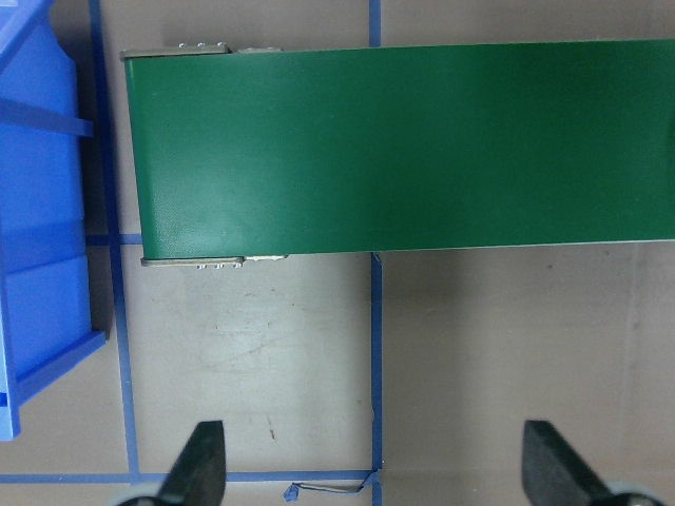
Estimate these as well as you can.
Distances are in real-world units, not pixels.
Please determine how far apart the spot at [210, 451] and the spot at [37, 96] are.

34.0 centimeters

How far off is the spot at [37, 96] from whoever took this picture?

35.7 centimeters

Could you estimate how far the spot at [277, 413] is from the camera?

47.0 centimeters

Please report the distance between the lens and the spot at [269, 378].

46.5 centimeters

